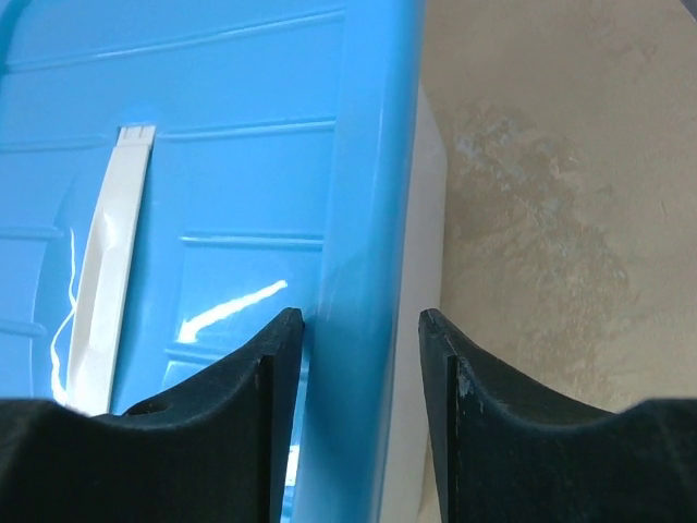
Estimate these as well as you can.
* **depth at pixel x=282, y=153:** 16 cm
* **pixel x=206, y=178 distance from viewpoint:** 17 cm
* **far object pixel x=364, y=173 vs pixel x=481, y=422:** pixel x=364, y=173
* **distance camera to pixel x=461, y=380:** 9 cm
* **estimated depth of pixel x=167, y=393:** 8 cm
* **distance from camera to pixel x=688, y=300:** 25 cm
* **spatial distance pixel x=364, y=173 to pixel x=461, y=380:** 7 cm
